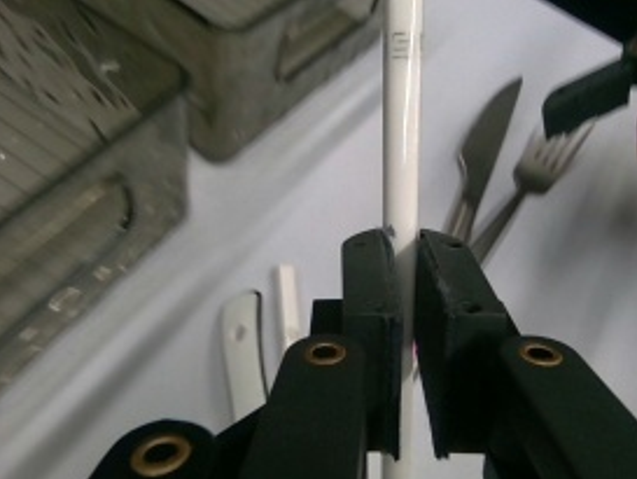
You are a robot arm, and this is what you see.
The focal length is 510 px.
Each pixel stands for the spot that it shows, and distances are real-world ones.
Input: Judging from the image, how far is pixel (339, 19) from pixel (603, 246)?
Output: ~18.2cm
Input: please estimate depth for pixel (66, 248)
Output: ~15.9cm
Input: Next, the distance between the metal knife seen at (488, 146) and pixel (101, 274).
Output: ~20.8cm
